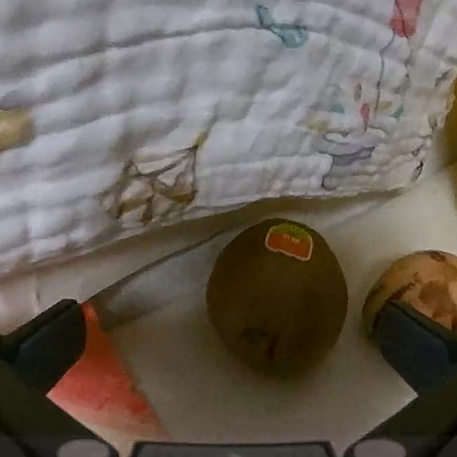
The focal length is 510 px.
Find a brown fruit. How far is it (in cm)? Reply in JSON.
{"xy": [278, 290], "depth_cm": 17.6}
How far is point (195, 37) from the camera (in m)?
0.127
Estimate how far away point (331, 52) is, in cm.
15.6
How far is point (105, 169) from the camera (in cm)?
13.1
